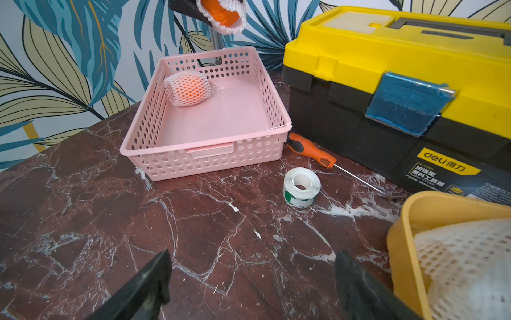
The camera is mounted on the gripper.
Relative to where the tape roll is, is the pink basket at pixel (233, 118) farther from the lens or closer to it?
a. farther
b. closer
a
Is the pink basket at pixel (233, 118) down or up from the tape roll as it appears in the image?
a. down
b. up
b
Gripper needs clearance from the tape roll. Right or left?
a. left
b. right
a
